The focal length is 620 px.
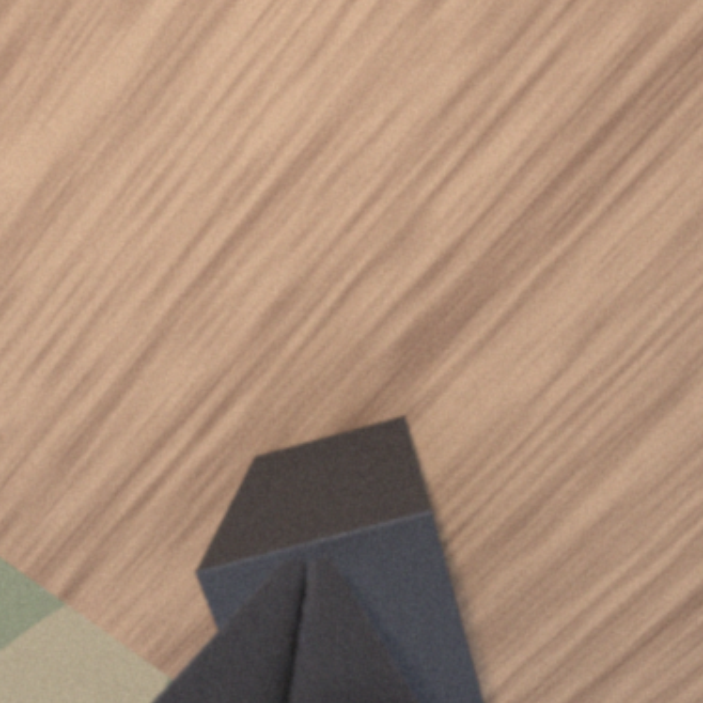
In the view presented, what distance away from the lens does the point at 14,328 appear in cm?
21.4

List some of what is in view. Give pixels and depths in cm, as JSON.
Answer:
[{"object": "block", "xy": [378, 553], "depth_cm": 13.6}]

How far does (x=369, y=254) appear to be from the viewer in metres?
0.21

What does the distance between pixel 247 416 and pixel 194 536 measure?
5.1 cm

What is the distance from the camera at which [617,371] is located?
213mm

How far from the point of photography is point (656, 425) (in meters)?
0.22

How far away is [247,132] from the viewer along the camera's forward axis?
0.20 m

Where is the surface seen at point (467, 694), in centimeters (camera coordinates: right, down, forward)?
(2.8, 8.3, 14.1)

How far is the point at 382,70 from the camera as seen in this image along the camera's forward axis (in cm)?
20.0

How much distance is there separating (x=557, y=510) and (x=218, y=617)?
0.14 metres

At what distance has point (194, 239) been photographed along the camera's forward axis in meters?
0.21

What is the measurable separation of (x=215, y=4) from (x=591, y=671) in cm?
26.9

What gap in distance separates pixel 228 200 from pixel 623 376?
0.478 ft

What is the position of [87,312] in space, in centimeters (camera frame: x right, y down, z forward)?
(-8.8, -1.2, 21.3)

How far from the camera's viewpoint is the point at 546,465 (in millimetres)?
219
